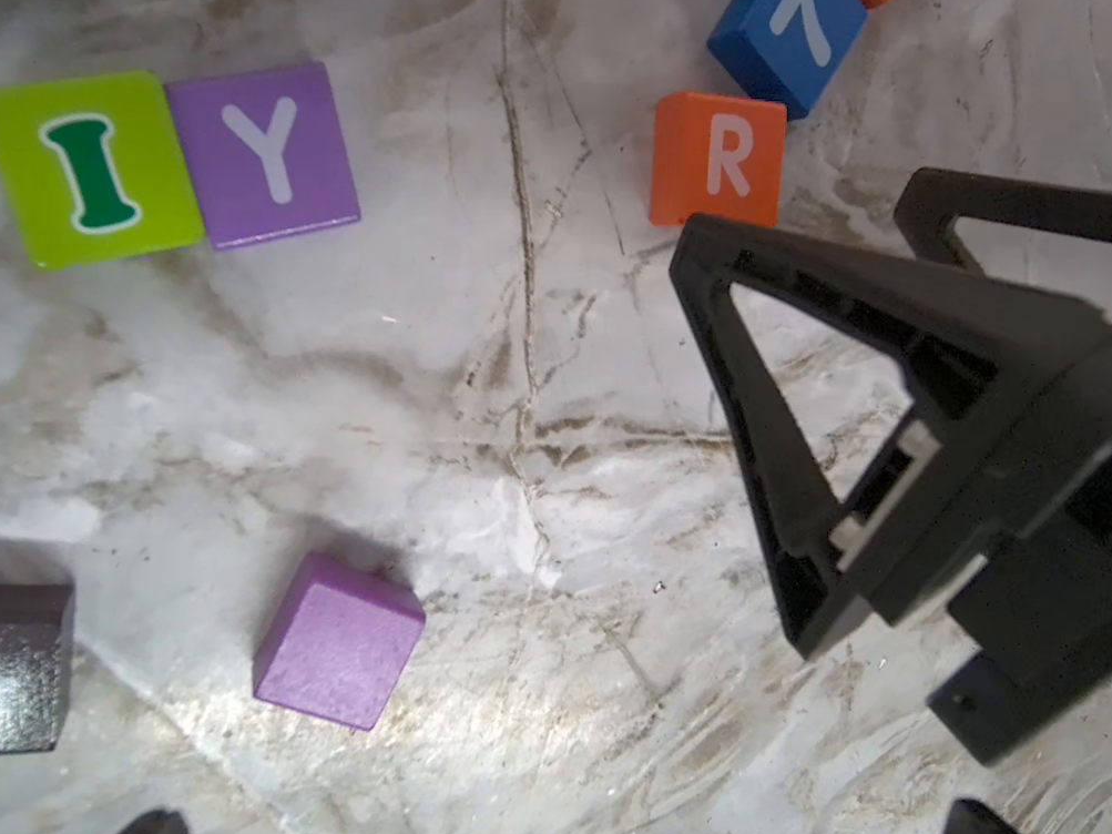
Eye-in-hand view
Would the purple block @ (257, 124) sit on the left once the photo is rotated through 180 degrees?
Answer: no
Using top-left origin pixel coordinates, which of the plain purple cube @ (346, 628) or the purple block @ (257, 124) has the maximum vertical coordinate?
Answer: the plain purple cube
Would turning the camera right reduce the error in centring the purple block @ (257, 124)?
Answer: no
